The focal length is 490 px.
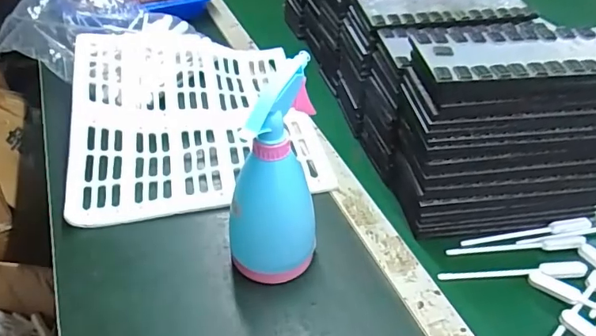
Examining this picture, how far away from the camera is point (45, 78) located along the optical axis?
678 mm

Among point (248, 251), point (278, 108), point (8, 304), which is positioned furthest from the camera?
point (8, 304)

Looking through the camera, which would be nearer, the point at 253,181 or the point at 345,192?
the point at 253,181

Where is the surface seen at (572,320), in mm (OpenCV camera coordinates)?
(243, 135, 446)

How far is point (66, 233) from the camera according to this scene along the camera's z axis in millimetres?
501

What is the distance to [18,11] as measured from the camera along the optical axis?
71.4cm

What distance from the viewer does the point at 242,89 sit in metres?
0.70

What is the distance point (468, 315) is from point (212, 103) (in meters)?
0.40

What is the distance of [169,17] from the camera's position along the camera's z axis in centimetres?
76.3

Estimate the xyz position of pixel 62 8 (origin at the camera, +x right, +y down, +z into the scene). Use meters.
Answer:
(-0.361, -0.245, 0.740)

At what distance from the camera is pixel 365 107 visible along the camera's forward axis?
59.8cm

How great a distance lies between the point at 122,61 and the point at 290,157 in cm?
37.3

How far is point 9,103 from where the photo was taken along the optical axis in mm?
817

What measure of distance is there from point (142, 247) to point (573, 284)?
42.4cm

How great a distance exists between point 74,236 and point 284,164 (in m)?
0.25

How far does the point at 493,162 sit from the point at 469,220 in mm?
74

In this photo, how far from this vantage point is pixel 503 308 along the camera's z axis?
1.529 ft

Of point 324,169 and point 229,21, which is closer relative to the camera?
point 324,169

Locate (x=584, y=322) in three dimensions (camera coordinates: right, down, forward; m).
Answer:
(0.254, 0.137, 0.447)

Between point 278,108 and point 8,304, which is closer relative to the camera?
point 278,108

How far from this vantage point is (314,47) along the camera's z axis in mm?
783

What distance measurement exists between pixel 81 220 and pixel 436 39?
398 millimetres

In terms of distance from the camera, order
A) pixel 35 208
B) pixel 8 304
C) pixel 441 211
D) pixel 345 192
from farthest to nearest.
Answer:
pixel 35 208, pixel 8 304, pixel 345 192, pixel 441 211
